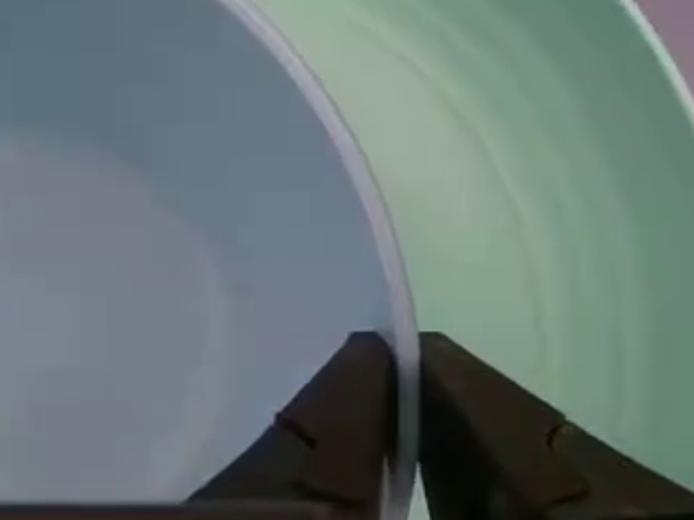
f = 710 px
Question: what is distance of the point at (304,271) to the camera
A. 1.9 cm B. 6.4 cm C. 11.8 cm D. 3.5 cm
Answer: C

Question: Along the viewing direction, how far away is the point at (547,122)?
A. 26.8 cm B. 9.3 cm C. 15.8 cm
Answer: C

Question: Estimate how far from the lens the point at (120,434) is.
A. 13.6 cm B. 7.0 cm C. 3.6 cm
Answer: A

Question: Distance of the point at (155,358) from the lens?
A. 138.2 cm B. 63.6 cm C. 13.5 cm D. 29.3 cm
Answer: C

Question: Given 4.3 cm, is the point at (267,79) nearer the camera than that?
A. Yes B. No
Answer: B

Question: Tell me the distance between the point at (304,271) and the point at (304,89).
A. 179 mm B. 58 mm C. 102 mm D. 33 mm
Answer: D

